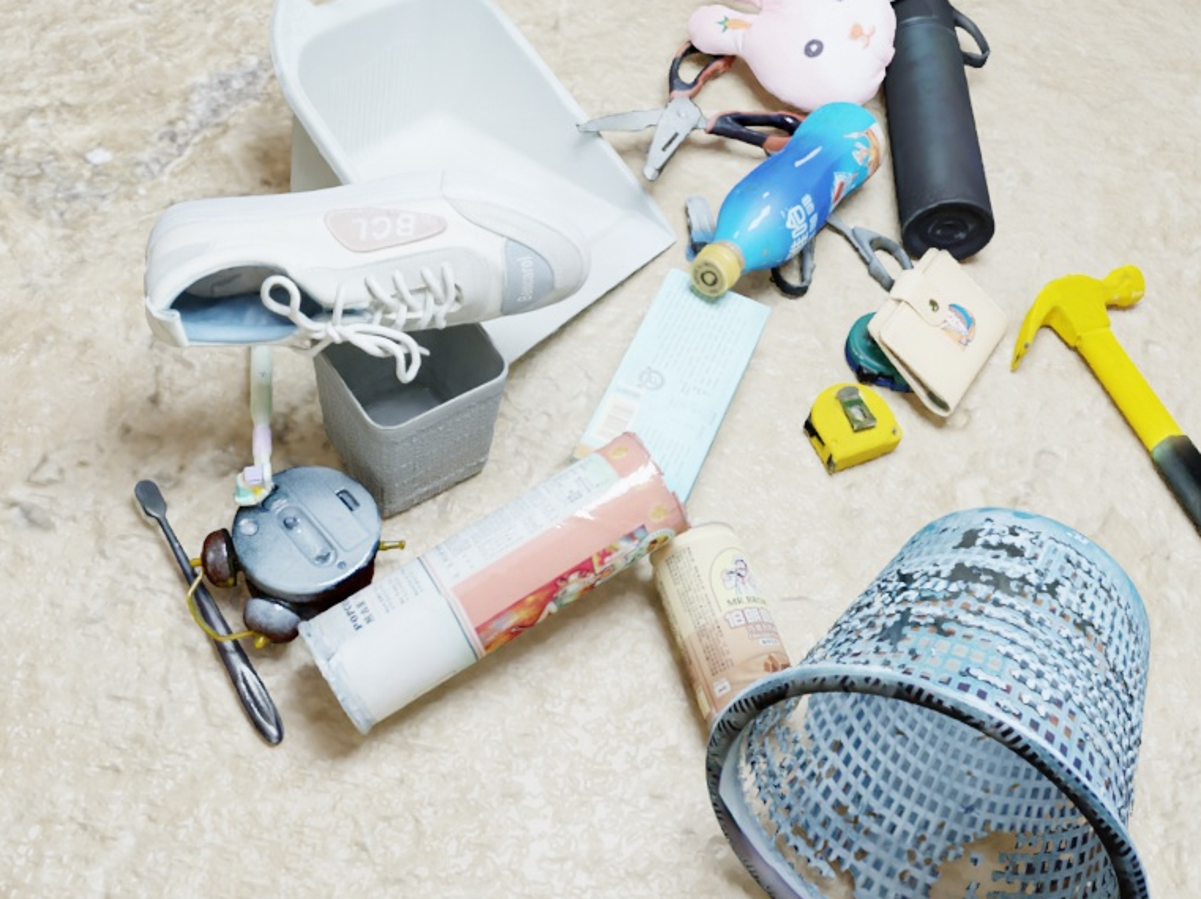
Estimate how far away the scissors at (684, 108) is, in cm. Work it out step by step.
Edge pixels: (579, 130), (802, 115)
True size parallel to the image plane: about 16.8 cm
Size in the image = sqrt((802 - 579)^2 + (130 - 115)^2) = 224 px
Focal length: about 1450 px
Depth = focal length * true size / size in the image = 1450 * 16.8 / 224 = 108.8 cm
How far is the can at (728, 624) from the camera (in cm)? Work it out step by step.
Edge pixels: (683, 532), (745, 689)
True size parallel to the image plane: about 9.9 cm
Size in the image = sqrt((745 - 683)^2 + (689 - 532)^2) = 169 px
Depth = focal length * true size / size in the image = 1450 * 9.9 / 169 = 84.9 cm
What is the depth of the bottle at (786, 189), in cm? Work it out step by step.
Edge pixels: (692, 289), (874, 116)
True size parallel to the image plane: about 17.5 cm
Size in the image = sqrt((874 - 692)^2 + (289 - 116)^2) = 251 px
Depth = focal length * true size / size in the image = 1450 * 17.5 / 251 = 101.1 cm
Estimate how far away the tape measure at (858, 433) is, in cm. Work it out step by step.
Edge pixels: (811, 444), (888, 405)
True size parallel to the image plane: about 5.8 cm
Size in the image = sqrt((888 - 811)^2 + (444 - 405)^2) = 86 px
Depth = focal length * true size / size in the image = 1450 * 5.8 / 86 = 97.8 cm
